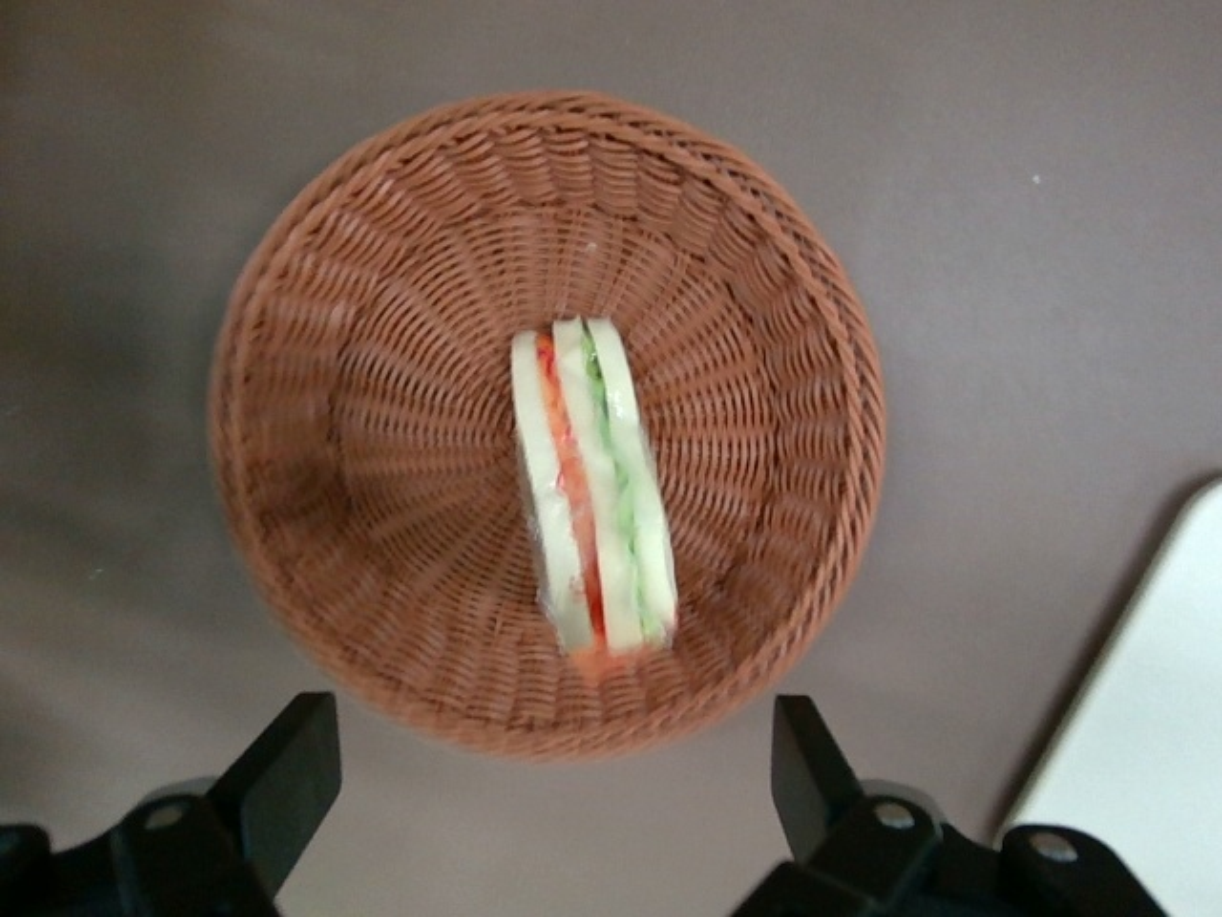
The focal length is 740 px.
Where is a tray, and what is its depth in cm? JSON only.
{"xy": [1144, 763], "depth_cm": 39.4}
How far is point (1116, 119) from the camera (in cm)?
33.2
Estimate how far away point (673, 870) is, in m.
0.415
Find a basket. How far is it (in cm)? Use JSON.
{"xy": [363, 287], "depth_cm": 33.9}
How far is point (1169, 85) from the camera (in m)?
0.329
